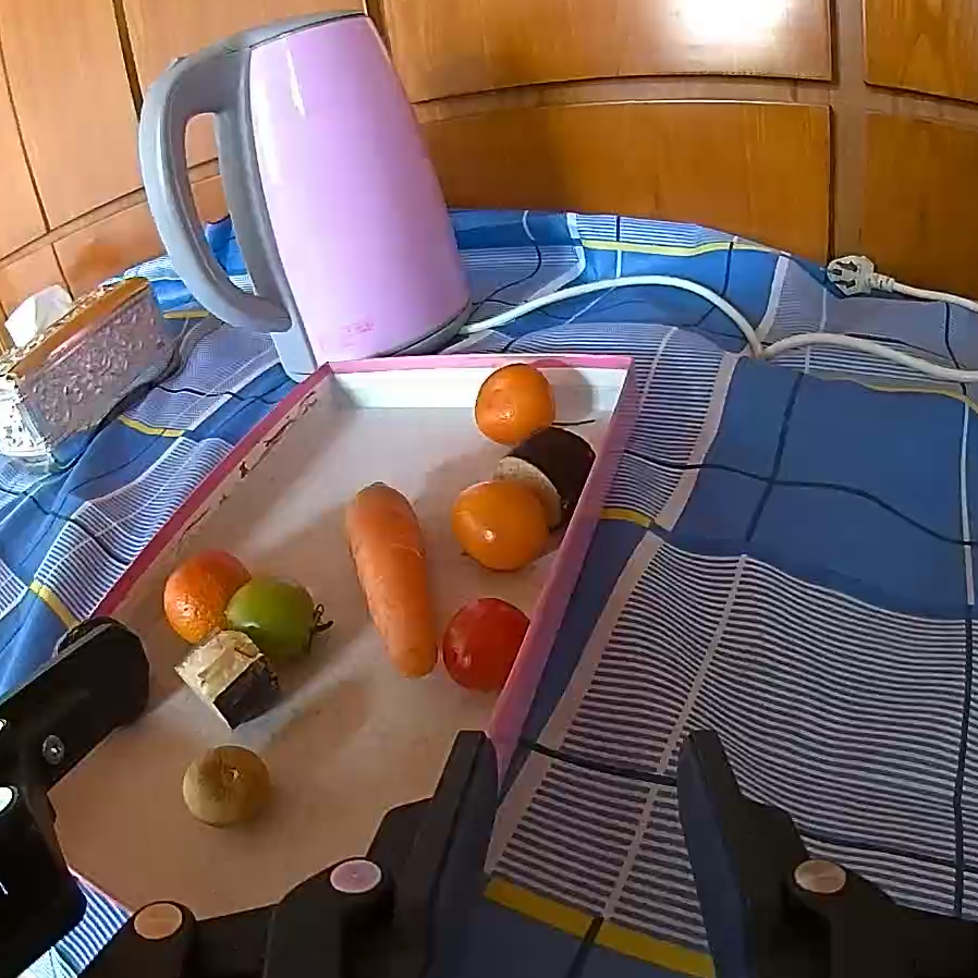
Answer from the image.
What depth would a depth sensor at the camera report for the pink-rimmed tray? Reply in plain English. Estimated at 20.6 centimeters.
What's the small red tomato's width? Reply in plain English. roughly 2.4 centimeters
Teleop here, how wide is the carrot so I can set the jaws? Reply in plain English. About 2.5 centimeters.
